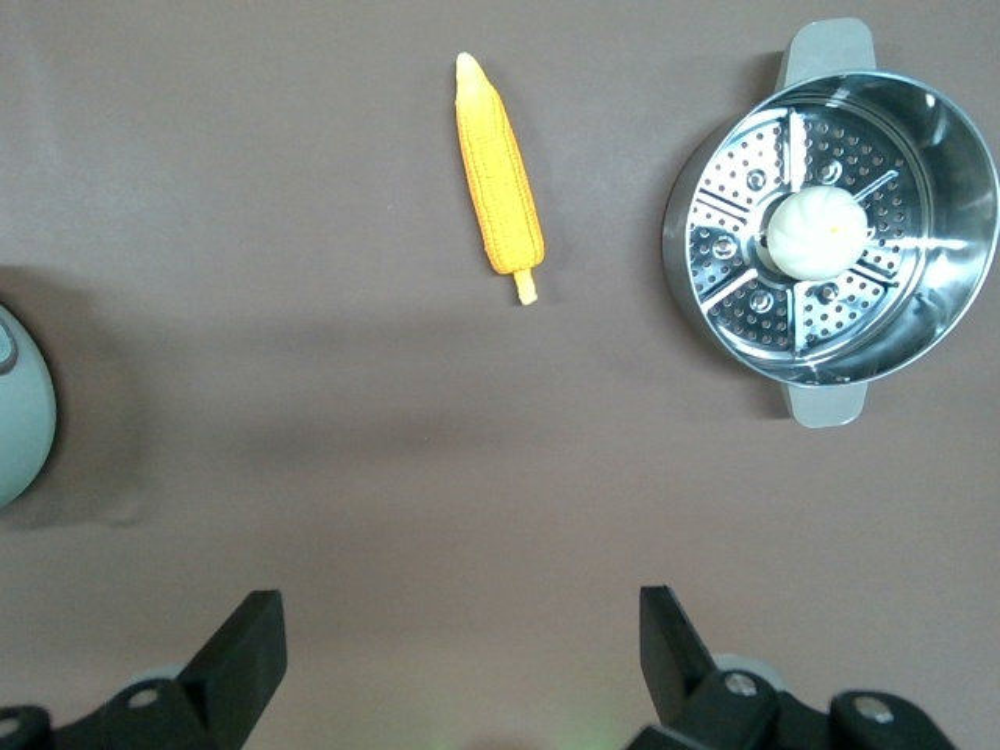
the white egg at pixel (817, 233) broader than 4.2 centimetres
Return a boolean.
true
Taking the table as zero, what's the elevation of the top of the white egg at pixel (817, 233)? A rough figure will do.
Its top is 5 centimetres up.
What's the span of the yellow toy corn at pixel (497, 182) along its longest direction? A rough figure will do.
Estimated 21 centimetres.
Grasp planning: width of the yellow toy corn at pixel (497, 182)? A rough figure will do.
Around 5 centimetres across.
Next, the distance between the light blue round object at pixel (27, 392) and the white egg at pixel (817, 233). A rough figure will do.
Looks like 69 centimetres.
